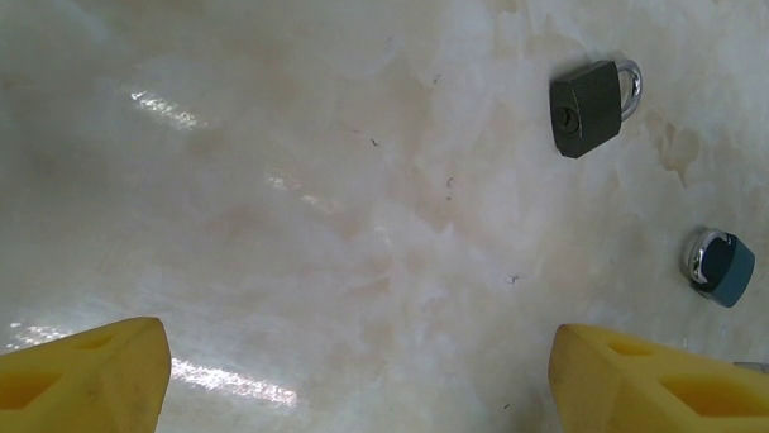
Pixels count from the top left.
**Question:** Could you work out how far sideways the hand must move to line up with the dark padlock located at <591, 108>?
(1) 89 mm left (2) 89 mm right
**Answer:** (2)

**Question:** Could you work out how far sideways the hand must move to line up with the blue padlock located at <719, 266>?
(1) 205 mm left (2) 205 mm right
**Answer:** (2)

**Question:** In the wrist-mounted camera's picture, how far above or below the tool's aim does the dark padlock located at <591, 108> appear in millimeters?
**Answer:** 8 mm up

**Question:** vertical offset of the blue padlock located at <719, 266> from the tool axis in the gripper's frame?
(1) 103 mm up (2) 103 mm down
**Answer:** (2)

